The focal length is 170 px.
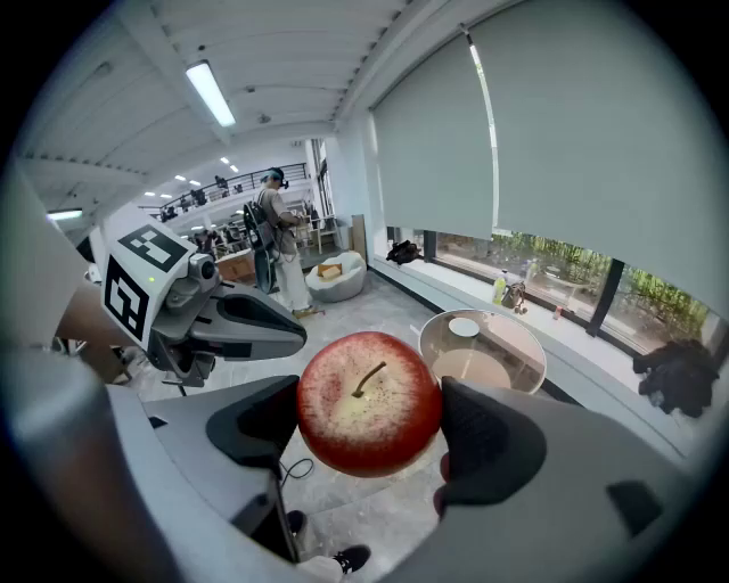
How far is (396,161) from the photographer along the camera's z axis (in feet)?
6.28

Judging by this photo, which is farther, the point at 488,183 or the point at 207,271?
the point at 488,183

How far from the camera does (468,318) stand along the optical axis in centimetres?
95.8

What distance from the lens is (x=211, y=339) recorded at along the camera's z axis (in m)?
0.12

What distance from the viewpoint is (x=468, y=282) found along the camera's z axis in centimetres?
149.9

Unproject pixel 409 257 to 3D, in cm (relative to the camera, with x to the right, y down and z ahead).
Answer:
(56.2, -47.3, 217.9)

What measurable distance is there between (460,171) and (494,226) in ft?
1.93

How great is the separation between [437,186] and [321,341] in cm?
200.1

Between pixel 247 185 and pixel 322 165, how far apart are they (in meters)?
3.29

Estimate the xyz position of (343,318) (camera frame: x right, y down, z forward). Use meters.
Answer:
(-0.273, 0.288, 2.023)

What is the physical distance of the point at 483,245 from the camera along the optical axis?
1481 millimetres

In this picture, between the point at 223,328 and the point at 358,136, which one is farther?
the point at 358,136

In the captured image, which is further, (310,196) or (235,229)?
(310,196)

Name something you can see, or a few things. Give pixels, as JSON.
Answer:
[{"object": "single red apple", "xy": [368, 401]}]

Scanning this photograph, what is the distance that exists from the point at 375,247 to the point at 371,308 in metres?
1.21

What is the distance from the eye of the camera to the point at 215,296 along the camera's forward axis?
14.4cm

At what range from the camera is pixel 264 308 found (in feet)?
0.56

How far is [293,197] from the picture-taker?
6769mm
